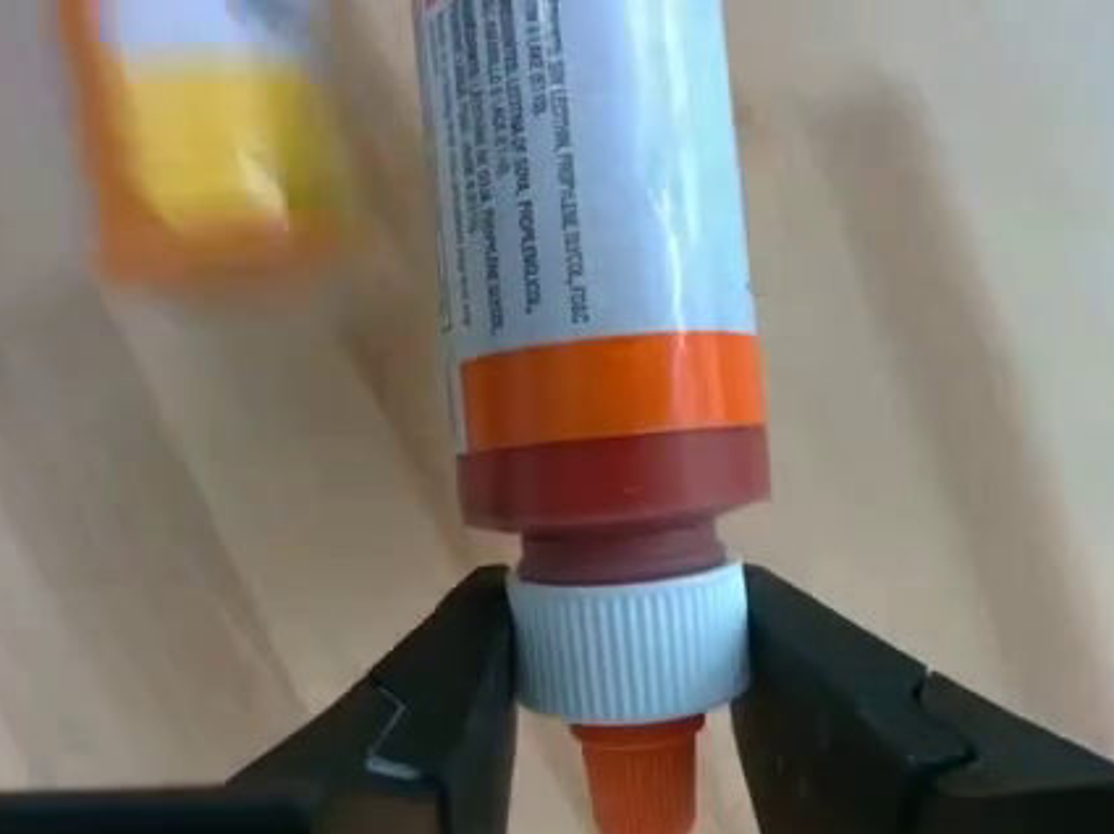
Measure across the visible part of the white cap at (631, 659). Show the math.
Physical size ~ 1.4 cm
Opposite edges: (627, 587), (635, 723)
Size in the image = sqrt((635 - 627)**2 + (723 - 587)**2) = 136 px
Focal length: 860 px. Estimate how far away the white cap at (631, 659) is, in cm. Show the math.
Depth = focal length * physical size / size in the image = 860 * 1.4 / 136 = 8.9 cm
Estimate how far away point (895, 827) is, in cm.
6.7
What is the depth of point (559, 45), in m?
0.09
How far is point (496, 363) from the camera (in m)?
0.09
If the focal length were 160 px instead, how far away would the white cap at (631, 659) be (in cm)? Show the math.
Depth = focal length * physical size / size in the image = 160 * 1.4 / 136 = 1.6 cm
